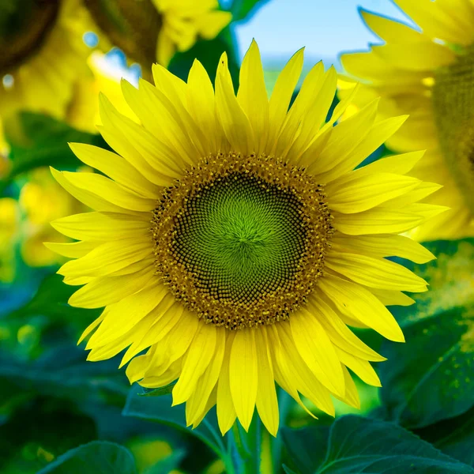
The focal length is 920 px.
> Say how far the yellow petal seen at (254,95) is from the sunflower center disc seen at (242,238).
72mm or so.
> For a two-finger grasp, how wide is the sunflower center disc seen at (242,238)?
Roughly 85mm.
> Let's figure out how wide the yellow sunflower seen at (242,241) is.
Just about 174mm.
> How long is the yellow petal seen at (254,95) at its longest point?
49mm, roughly.
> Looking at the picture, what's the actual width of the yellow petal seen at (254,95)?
It measures about 13mm.
